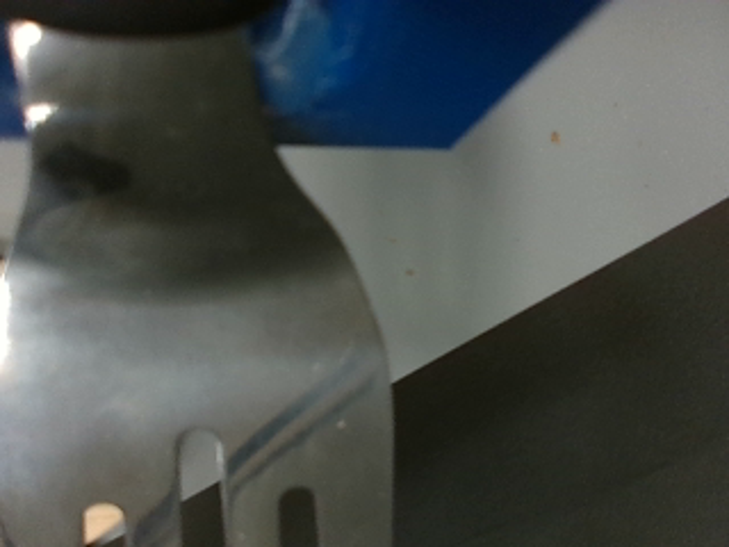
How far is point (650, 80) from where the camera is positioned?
170 mm

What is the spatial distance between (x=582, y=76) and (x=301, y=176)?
2.82 inches

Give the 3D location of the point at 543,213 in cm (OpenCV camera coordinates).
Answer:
(4.5, -1.5, 18.5)

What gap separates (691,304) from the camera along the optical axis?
21.3 centimetres

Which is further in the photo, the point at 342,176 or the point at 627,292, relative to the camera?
the point at 627,292

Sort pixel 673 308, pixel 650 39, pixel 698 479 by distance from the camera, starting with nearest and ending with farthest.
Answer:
pixel 650 39, pixel 673 308, pixel 698 479

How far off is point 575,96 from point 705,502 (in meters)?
0.21

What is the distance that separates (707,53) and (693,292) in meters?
0.07

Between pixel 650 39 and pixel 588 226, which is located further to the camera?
pixel 588 226

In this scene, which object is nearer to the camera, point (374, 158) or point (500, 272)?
point (374, 158)

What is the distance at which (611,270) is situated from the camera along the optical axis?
19.7 cm

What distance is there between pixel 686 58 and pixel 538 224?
2.07 inches

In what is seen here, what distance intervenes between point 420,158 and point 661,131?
0.201ft

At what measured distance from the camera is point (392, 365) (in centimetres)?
20.6

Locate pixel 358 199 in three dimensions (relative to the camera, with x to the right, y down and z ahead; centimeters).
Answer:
(-0.4, -1.8, 17.8)

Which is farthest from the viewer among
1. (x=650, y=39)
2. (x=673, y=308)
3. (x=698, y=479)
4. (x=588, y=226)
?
(x=698, y=479)

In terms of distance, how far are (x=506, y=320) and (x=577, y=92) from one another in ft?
0.22

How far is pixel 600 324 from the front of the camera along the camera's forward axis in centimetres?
21.6

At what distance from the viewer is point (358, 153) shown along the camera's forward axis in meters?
0.17

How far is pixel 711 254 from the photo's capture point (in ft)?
0.65

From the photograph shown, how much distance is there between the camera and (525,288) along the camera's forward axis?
0.20 m

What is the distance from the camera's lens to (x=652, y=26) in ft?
0.53

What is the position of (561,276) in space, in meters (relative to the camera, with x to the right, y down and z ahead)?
(0.052, 0.002, 0.196)
